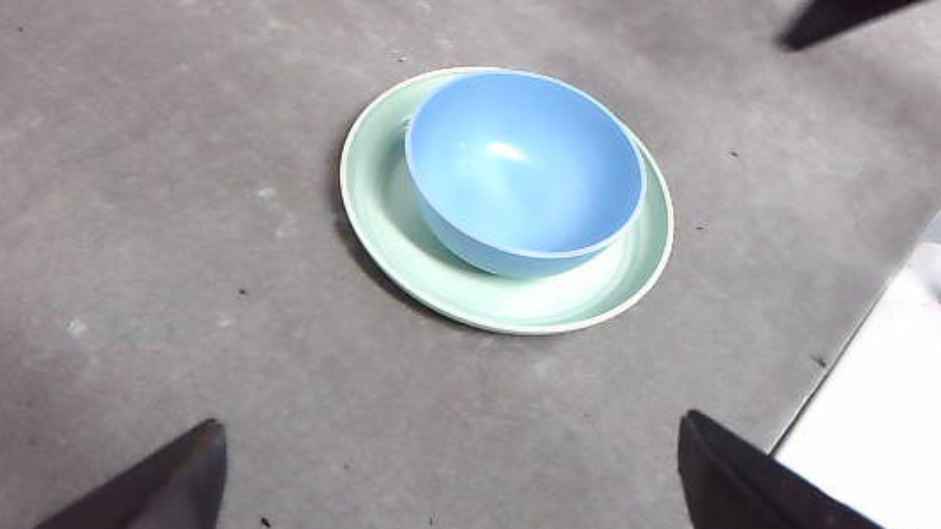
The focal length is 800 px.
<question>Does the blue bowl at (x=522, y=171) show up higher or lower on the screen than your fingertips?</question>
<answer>higher</answer>
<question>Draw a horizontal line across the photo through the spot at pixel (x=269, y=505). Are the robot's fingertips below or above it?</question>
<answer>above</answer>
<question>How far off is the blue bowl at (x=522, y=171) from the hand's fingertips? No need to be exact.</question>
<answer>approx. 39 centimetres</answer>
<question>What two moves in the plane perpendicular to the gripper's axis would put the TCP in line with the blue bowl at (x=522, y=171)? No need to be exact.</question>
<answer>right 4 centimetres; down 6 centimetres</answer>
